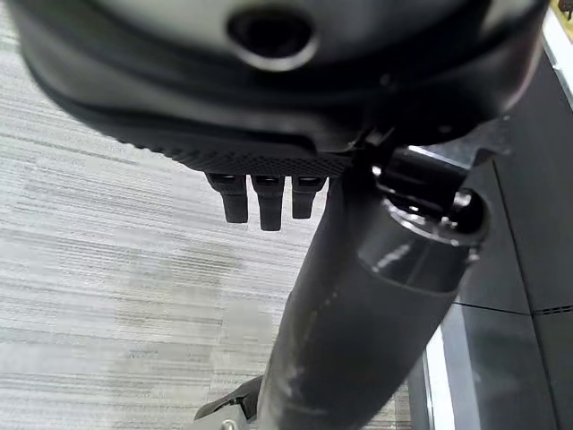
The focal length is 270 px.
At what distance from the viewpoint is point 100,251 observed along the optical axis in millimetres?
573

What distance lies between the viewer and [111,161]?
0.658m

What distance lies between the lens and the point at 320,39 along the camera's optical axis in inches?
1.86

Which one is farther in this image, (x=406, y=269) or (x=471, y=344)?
(x=471, y=344)

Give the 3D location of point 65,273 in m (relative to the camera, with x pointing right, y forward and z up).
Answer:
(-0.463, 0.537, -0.096)

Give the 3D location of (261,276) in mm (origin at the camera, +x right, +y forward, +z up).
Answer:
(-94, 664, -125)

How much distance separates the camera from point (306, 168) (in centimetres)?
7.9

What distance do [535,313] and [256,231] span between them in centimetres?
73.9

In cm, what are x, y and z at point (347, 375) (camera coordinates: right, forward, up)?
(1.4, 8.1, -4.5)

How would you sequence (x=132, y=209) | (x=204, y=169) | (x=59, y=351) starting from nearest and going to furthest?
(x=204, y=169) < (x=59, y=351) < (x=132, y=209)

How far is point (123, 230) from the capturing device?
606 millimetres

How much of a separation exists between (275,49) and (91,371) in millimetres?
651

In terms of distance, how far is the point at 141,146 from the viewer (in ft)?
0.232

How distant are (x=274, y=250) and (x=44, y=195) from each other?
513 mm

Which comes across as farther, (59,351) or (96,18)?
(59,351)

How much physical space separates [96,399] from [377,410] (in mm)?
603

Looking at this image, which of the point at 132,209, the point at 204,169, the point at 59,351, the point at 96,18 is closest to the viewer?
the point at 96,18

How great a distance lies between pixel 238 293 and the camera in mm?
633

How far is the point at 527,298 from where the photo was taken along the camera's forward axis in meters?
0.697

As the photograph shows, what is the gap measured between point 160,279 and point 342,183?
62.4 cm

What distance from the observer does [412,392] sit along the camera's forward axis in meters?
0.672

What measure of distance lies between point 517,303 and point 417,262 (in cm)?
82.4

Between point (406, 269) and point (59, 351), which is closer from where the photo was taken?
point (406, 269)
